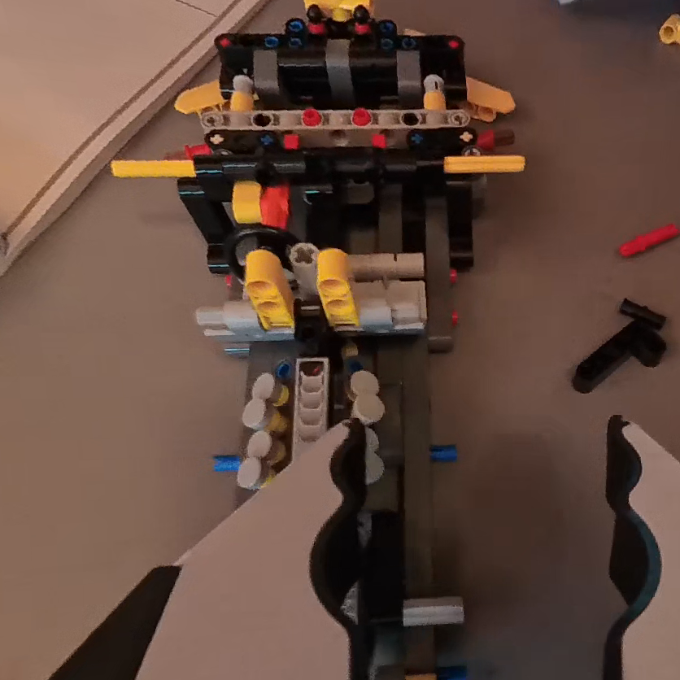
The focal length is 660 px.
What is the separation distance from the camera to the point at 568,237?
23.8 cm

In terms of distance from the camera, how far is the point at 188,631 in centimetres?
8.2

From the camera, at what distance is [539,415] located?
0.663 ft

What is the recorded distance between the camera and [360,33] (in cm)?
26.4

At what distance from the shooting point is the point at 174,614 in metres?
0.085

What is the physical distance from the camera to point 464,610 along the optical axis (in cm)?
17.3

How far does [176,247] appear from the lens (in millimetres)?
258

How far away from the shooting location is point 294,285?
188mm
